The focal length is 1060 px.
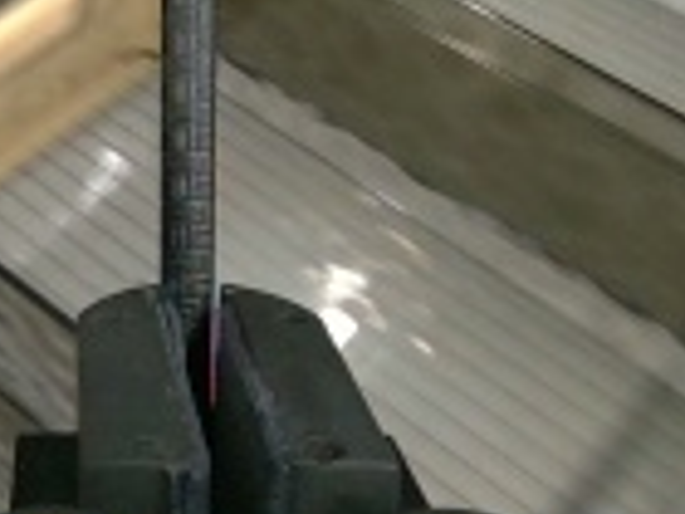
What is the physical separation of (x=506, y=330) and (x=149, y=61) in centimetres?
16.6

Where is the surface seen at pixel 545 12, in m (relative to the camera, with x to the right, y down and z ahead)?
(0.078, -0.099, 0.465)

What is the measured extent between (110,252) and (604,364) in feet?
0.53

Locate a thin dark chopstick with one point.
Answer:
(188, 17)

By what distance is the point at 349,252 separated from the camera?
0.37 m

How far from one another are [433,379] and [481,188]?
0.224 feet

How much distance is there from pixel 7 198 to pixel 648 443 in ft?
0.72

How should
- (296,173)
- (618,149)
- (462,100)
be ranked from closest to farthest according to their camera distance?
(618,149) < (462,100) < (296,173)

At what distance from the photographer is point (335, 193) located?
381 mm

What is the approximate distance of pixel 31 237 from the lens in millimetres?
349

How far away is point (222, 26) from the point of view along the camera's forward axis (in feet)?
1.31

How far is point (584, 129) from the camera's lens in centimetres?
33.0

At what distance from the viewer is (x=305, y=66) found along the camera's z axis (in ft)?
1.26

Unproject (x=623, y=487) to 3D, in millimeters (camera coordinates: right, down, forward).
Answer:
(79, 68, 334)

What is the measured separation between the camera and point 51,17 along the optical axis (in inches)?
14.03

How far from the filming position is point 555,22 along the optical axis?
46.2 centimetres

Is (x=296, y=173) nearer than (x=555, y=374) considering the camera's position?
No
